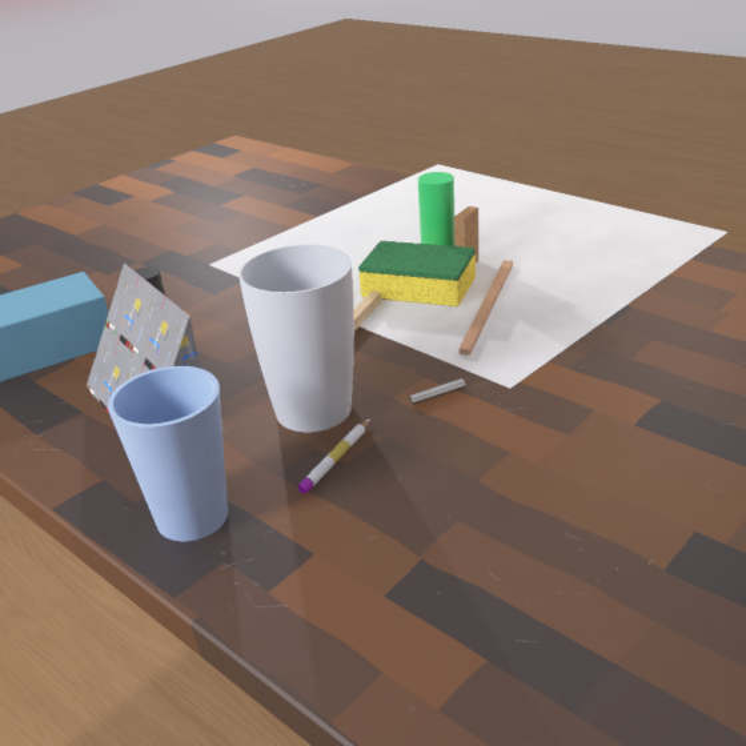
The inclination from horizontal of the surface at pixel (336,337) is 86°.
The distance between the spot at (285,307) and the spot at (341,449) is 114 millimeters.
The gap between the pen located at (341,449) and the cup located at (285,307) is 17 millimeters.
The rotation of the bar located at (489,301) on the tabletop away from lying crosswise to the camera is 71°.
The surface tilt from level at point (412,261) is 0°.
